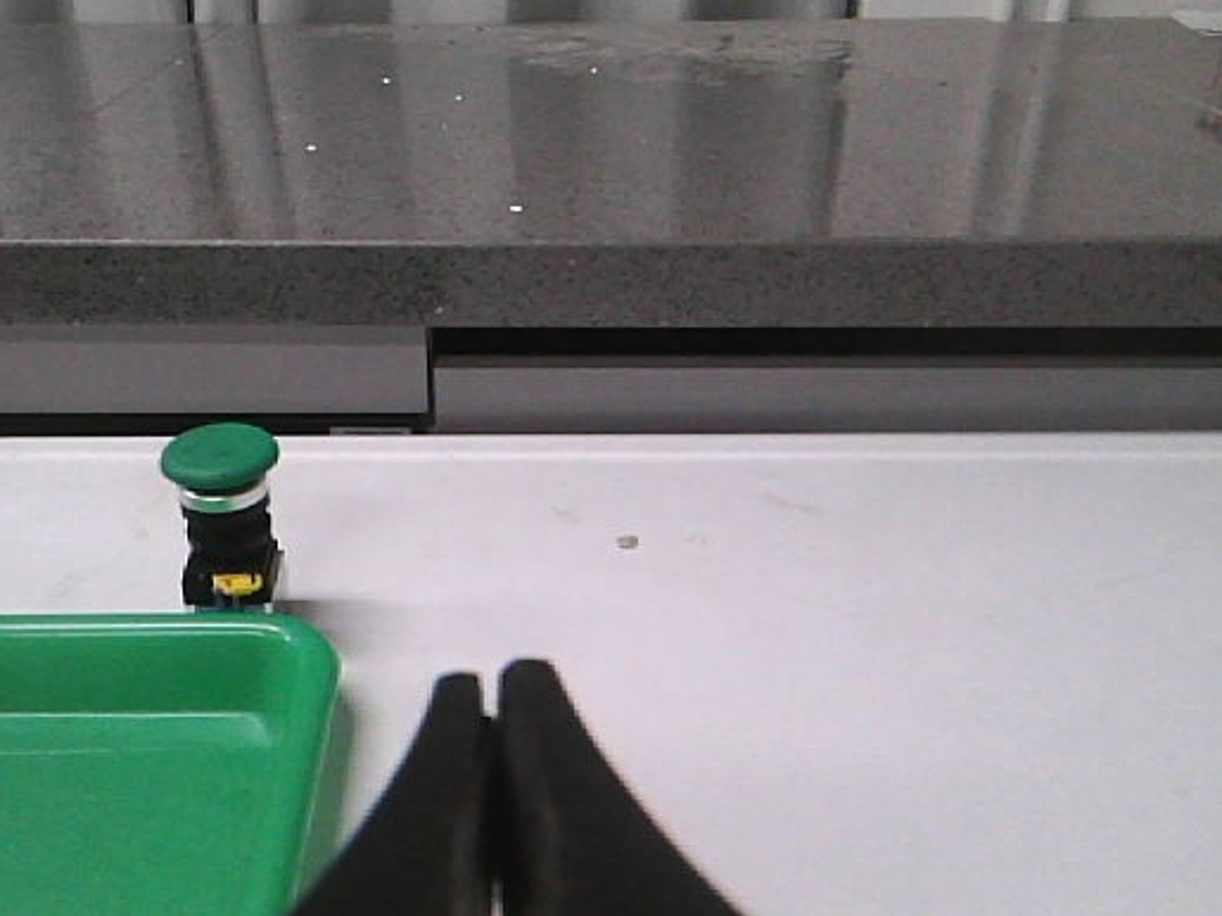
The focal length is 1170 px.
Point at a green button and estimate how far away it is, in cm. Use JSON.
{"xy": [219, 456], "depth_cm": 38.3}
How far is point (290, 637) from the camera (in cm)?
37.9
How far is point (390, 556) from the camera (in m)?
0.47
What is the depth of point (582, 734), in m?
0.10
